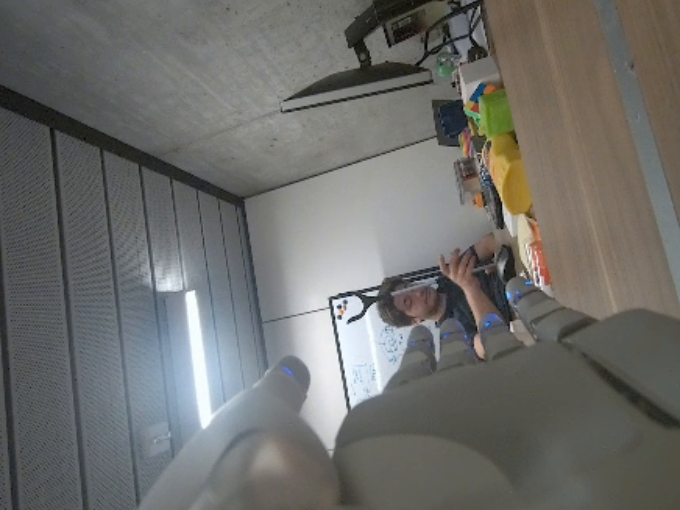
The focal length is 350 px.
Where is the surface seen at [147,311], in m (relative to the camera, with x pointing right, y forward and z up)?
(-0.877, 1.664, -0.243)

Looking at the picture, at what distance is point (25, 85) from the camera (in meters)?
1.382

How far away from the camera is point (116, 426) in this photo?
1.408 meters

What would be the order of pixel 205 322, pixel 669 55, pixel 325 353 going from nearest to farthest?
pixel 669 55 → pixel 205 322 → pixel 325 353

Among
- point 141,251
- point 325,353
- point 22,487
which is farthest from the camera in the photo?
point 325,353

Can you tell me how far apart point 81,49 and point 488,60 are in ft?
4.319

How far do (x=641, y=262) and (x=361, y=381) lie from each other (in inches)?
70.43

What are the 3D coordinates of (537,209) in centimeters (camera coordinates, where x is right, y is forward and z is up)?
(25.5, 42.9, 5.3)

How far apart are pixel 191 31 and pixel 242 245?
1.347m

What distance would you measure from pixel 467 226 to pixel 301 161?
3.569 ft

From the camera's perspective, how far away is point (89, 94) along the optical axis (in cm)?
146.3

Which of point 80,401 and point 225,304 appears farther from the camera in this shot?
point 225,304

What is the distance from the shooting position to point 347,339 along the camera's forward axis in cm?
193.7

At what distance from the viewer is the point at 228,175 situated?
2246 millimetres

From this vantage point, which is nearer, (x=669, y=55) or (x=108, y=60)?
(x=669, y=55)

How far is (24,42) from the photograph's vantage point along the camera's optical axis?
48.21 inches

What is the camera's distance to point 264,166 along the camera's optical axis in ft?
7.239

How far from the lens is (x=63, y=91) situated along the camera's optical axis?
1431mm

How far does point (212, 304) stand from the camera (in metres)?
2.052

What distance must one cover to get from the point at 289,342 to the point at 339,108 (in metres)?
1.367

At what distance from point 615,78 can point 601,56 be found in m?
0.021

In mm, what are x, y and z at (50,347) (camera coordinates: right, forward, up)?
(-1008, 1292, -302)

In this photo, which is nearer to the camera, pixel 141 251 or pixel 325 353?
pixel 141 251
